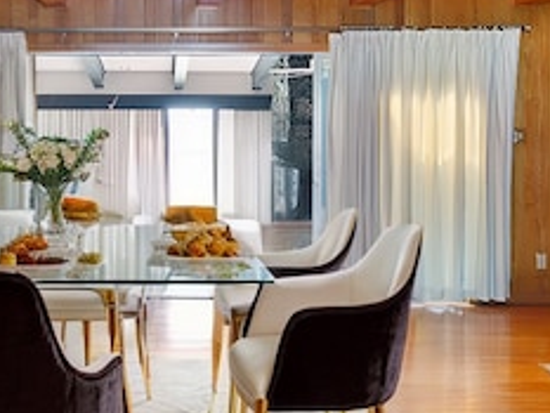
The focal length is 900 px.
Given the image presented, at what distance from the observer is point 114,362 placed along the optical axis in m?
2.07

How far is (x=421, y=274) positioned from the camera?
21.4 feet

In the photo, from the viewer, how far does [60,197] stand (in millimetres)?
3153

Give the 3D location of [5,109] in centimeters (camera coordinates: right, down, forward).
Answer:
(-184, -66, 597)

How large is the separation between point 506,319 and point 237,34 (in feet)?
8.48

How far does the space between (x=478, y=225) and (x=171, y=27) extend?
252 centimetres

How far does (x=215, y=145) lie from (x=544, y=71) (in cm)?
578

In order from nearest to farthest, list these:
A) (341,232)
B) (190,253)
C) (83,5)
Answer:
1. (190,253)
2. (341,232)
3. (83,5)

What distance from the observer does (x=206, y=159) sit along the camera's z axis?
1187 centimetres

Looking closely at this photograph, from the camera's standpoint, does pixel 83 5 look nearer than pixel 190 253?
No

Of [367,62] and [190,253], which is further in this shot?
[367,62]

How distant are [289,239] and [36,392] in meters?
8.16

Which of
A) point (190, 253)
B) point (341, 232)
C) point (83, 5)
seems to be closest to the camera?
point (190, 253)

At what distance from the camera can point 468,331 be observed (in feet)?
18.8

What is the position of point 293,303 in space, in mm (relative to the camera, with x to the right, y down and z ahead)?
(53, 322, 3124)

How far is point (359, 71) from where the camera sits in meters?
6.42

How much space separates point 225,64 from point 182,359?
6.27 m

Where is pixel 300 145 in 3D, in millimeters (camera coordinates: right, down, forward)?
(266, -694, 10254)

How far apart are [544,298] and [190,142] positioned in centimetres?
608

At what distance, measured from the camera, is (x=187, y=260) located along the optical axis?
2.73 metres

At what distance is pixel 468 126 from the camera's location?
6.52 meters

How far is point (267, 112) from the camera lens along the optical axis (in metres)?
11.6
